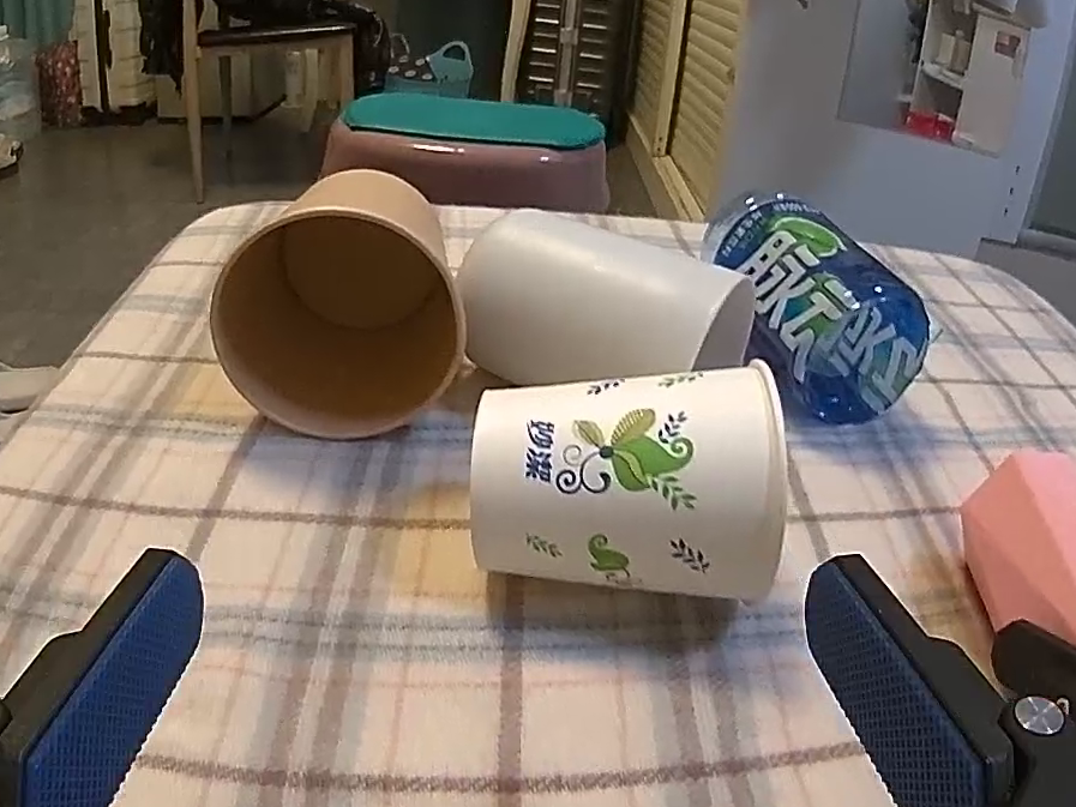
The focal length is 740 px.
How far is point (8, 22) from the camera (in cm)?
258.3
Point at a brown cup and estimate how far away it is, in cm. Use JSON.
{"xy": [338, 321], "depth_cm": 32.1}
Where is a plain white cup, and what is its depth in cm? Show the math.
Position in the image: (600, 294)
Endpoints: (462, 301), (749, 284)
Apparent span = √((749 − 462)² + (301 − 284)²) = 288 px
Real span ≈ 10.5 cm
Distance = focal length × real span ÷ apparent span = 740 × 10.5 ÷ 288 = 27.0 cm
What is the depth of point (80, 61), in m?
2.340
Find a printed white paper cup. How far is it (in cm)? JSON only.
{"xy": [624, 479], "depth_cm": 18.1}
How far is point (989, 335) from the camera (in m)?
0.378
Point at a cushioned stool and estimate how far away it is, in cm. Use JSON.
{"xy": [469, 139], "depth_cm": 77.5}
